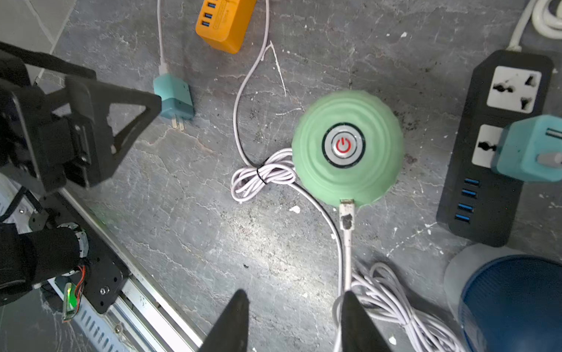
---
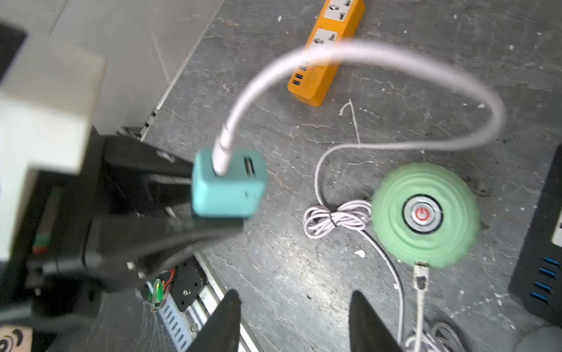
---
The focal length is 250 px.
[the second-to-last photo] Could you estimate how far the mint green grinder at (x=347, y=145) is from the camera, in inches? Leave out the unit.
6.5
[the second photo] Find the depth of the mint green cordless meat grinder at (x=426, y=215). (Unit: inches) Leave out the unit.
7.5
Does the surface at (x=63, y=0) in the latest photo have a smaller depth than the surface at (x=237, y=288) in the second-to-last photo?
no
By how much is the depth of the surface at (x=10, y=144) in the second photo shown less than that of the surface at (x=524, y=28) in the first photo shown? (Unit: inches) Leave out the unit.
5.3
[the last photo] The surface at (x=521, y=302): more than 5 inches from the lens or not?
yes
